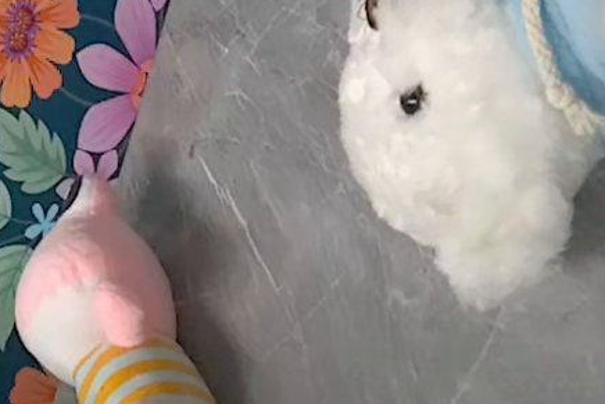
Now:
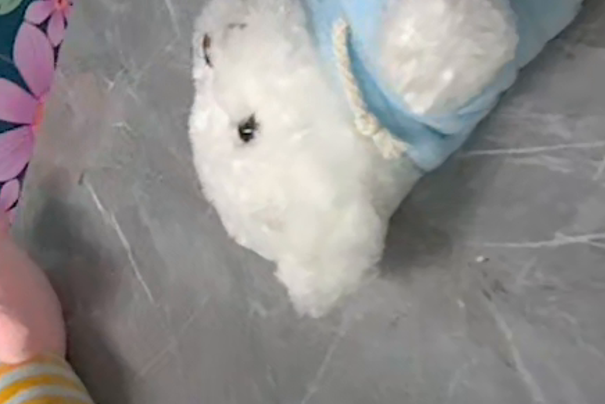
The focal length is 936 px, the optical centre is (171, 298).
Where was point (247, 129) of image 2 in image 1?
[413, 100]
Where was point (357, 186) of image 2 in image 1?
[542, 165]
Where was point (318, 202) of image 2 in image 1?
[495, 181]
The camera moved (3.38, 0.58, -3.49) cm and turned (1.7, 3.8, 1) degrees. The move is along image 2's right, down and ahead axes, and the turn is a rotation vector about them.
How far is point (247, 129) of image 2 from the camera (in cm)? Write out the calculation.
In image 1: (413, 100)
Lens distortion: small, but non-square pixels can throw off triangulation
Depth by eye ≈ 39.2 cm
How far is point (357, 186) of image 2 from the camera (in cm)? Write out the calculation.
In image 1: (542, 165)
Lens distortion: small, but non-square pixels can throw off triangulation
Depth by eye ≈ 37.5 cm
